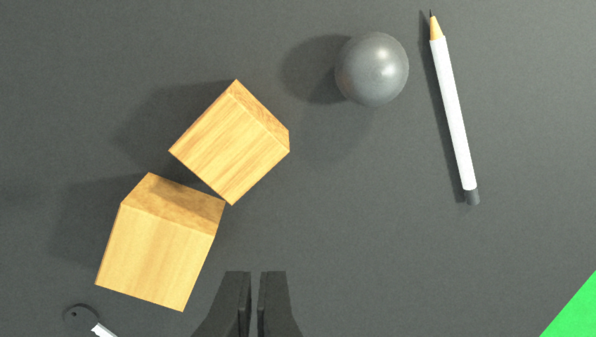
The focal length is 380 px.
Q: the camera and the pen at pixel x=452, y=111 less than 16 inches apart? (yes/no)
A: yes
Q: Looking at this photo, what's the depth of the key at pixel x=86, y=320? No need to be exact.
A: approximately 12 inches
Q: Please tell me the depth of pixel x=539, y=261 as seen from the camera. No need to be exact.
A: approximately 12 inches
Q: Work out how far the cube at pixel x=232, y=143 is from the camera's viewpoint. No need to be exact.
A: approximately 8 inches
